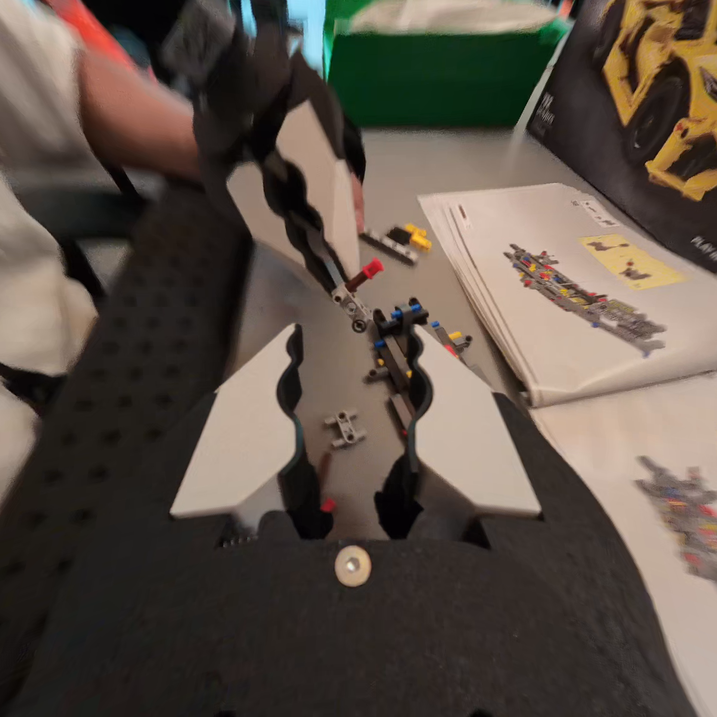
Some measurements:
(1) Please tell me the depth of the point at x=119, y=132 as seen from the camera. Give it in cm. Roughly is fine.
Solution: 29 centimetres
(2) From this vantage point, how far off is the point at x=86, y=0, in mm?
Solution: 122 millimetres
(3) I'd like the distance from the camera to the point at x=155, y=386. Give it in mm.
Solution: 197 millimetres
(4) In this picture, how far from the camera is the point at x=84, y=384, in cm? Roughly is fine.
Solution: 20 centimetres
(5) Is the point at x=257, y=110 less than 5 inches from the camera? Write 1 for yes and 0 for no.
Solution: 0
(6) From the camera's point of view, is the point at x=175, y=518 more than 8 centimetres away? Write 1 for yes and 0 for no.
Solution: 0
